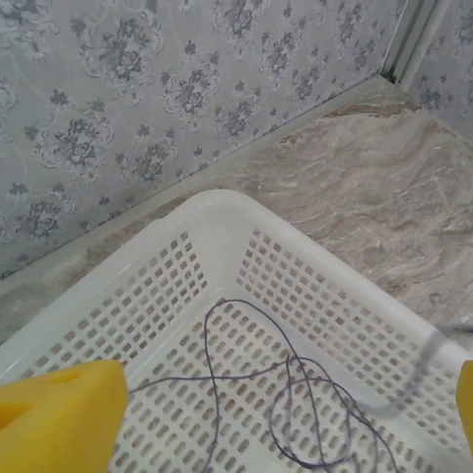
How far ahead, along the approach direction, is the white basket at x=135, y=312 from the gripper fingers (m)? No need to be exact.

0.17 metres

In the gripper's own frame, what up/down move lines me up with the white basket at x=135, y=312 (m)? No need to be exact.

0.11 metres down

